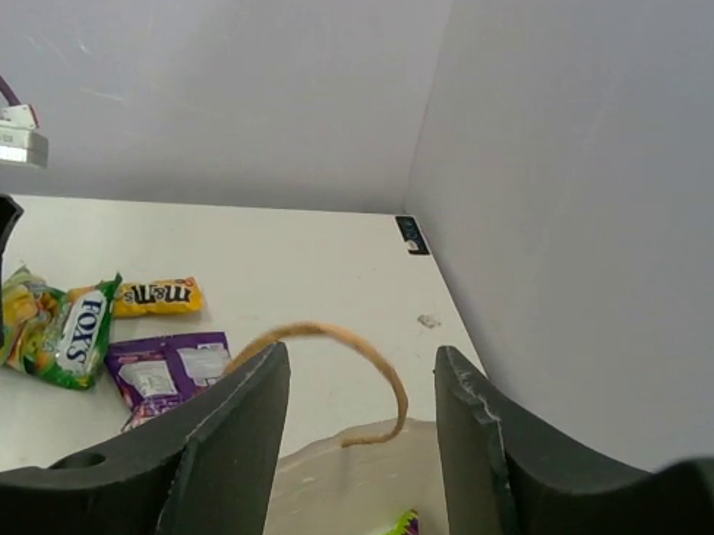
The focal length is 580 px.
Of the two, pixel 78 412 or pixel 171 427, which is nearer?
pixel 171 427

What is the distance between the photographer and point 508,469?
2.79 inches

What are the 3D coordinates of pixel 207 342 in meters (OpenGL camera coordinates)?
(-0.173, -0.088, -0.668)

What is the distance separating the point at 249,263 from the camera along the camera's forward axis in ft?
2.656

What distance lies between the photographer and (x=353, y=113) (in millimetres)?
915

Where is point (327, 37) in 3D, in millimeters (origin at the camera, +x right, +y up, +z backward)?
(-42, 330, -838)

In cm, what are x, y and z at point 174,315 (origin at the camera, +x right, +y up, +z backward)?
(-22.0, -5.8, -70.4)

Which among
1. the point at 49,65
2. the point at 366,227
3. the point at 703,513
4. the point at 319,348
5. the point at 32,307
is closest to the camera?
the point at 703,513

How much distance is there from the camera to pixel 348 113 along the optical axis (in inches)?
35.96

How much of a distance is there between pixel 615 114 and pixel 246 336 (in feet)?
1.531

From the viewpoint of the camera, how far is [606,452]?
50.5 centimetres

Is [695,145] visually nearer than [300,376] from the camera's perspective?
Yes

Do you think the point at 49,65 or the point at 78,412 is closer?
the point at 78,412

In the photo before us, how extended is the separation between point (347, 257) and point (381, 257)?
53 mm

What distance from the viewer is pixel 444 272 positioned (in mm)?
867

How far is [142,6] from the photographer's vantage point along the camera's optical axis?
0.775 metres

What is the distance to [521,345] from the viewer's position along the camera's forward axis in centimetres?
65.3

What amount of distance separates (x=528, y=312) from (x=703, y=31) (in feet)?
1.055

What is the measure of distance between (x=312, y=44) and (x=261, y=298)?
376 millimetres

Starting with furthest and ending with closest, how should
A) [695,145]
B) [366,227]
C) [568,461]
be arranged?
[366,227] → [695,145] → [568,461]

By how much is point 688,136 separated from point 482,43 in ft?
1.291

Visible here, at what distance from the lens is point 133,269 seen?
76.0 cm

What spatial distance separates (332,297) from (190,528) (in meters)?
0.707
